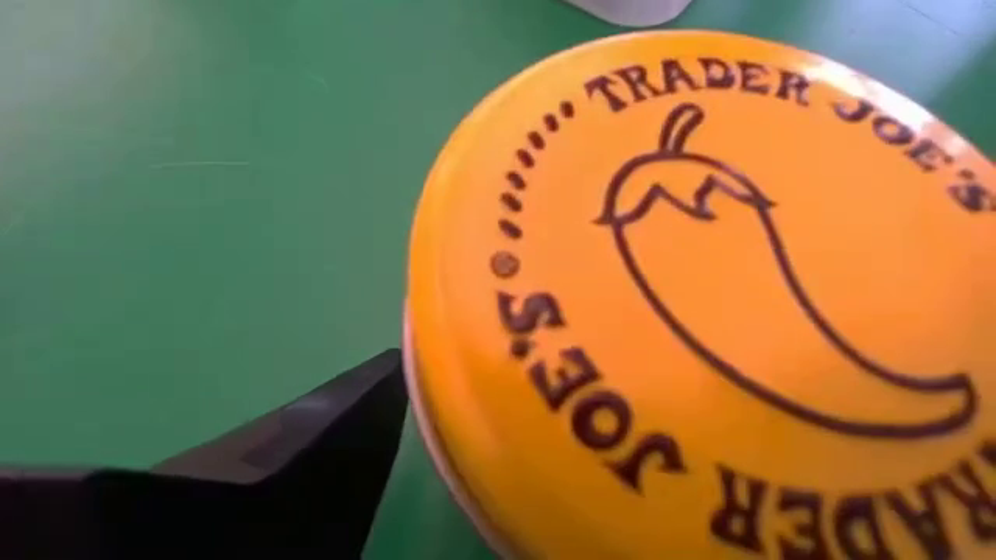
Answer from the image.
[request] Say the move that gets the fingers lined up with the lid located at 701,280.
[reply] Roughly 1.5 cm right and 3.4 cm up.
